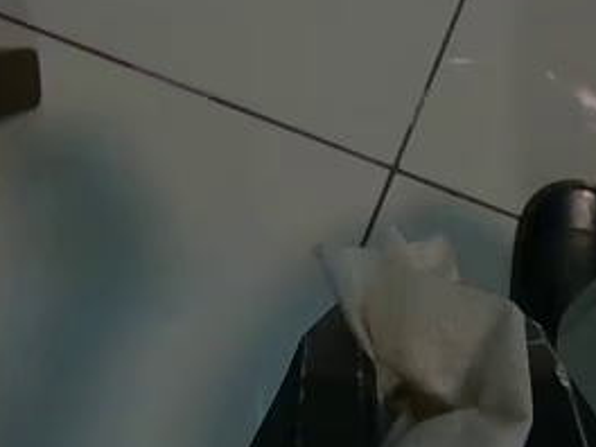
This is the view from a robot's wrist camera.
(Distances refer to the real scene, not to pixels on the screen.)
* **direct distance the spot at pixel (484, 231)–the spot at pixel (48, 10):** 13.5in
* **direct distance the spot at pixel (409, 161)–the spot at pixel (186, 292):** 7.4in
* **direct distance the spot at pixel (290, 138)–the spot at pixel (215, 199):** 2.7in
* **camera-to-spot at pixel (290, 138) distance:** 25.5in
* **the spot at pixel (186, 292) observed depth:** 26.7in
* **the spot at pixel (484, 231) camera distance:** 25.2in
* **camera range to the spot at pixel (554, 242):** 23.8in
